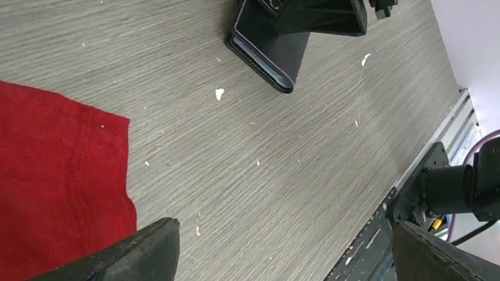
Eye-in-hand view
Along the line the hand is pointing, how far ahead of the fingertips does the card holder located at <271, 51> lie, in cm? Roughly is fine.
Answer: 20 centimetres
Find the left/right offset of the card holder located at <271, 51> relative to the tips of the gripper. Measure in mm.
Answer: 14 millimetres to the left
